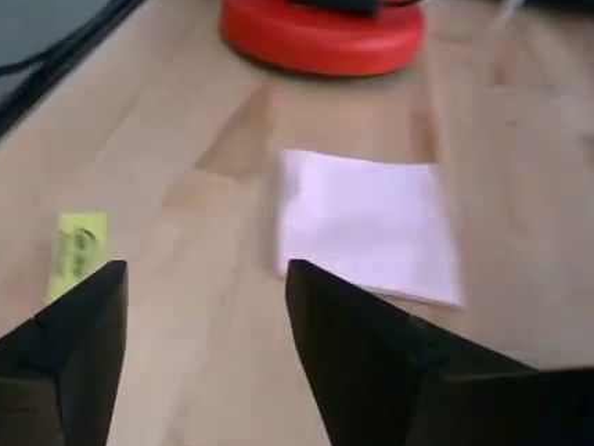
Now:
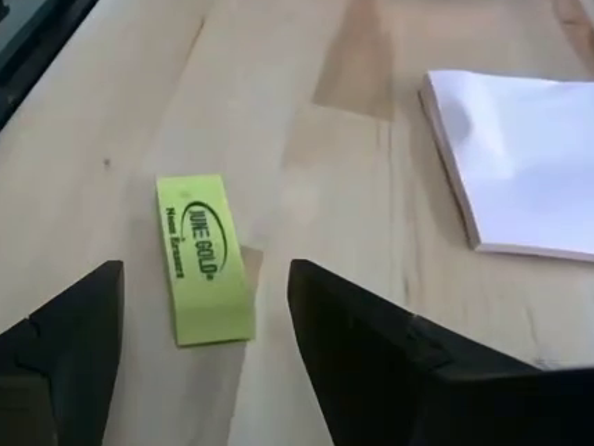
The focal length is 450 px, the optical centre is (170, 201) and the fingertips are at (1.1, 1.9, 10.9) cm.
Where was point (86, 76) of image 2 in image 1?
[34, 140]
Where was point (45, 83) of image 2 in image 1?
[3, 144]
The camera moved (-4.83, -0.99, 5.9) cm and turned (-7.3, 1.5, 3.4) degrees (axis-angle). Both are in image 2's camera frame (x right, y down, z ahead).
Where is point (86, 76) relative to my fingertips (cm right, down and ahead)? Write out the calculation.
Match in image 1: (34, 140)
Lens distortion: small
Without the rotation = (34, 140) rotated by (7.3, -1.5, -3.4) degrees = (12, 88)
Shift in x = 12 − 86 = -74 px
Pixels from centre = 12 − 170 = -158 px
Depth = (focal length × move right − pixels from centre × move ahead) ÷ shift = (450 × (-4.83) − (-158) × 5.9) ÷ (-74) = (-2173.5 − (-932.2)) ÷ (-74) = -1241.3 ÷ (-74) = 16.8 cm
Right of the camera = (x − centre x) × depth ÷ focal length = (86 − 170) × 16.8 ÷ 450 = -3.1 cm
Down from the camera = (y − centre y) × depth ÷ focal length = (76 − 201) × 16.8 ÷ 450 = -4.7 cm
Offset = (right, down, depth) − fingertips = (-3.1, -4.7, 16.8) − (1.1, 1.9, 10.9) = (-4.2, -6.6, 5.9) cm
Would closing now pinch that exact spot? no
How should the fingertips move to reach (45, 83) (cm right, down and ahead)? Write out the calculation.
Match in image 1: (3, 144)
Lens distortion: small
Without the rotation = (3, 144) rotated by (7.3, -1.5, -3.4) degrees = (-20, 94)
Shift in x = -20 − 45 = -65 px
Pixels from centre = -20 − 170 = -190 px
Depth = (focal length × move right − pixels from centre × move ahead) ÷ shift = (450 × (-4.83) − (-190) × 5.9) ÷ (-65) = (-2173.5 − (-1121)) ÷ (-65) = -1052.5 ÷ (-65) = 16.2 cm
Right of the camera = (x − centre x) × depth ÷ focal length = (45 − 170) × 16.2 ÷ 450 = -4.5 cm
Down from the camera = (y − centre y) × depth ÷ focal length = (83 − 201) × 16.2 ÷ 450 = -4.2 cm
Offset = (right, down, depth) − fingertips = (-4.5, -4.2, 16.2) − (1.1, 1.9, 10.9) = (-5.6, -6.1, 5.3) cm
Would closing now pinch that exact spot? no
